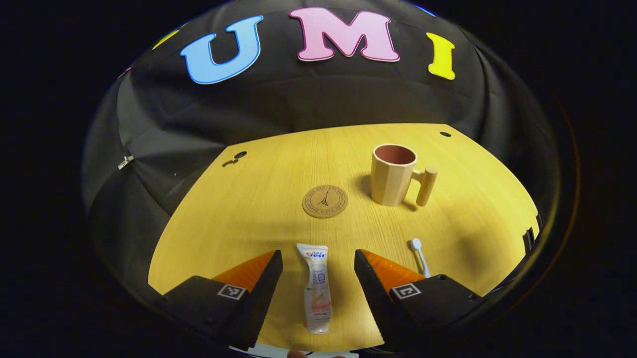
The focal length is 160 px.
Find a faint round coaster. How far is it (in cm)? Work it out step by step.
Location: (324, 203)
Edges: (302, 204), (347, 198)
Apparent size = sqrt((347 - 302)**2 + (204 - 198)**2) = 45 px
Real size ~ 8.9 cm
Depth = focal length * real size / apparent size = 160 * 8.9 / 45 = 31.6 cm
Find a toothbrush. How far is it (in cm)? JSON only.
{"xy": [416, 244], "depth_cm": 19.6}
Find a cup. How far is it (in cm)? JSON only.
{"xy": [394, 158], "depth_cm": 27.0}
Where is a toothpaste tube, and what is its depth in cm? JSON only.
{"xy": [312, 252], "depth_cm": 21.3}
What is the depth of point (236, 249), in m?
0.24
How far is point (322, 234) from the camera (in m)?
0.25
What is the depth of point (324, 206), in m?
0.30
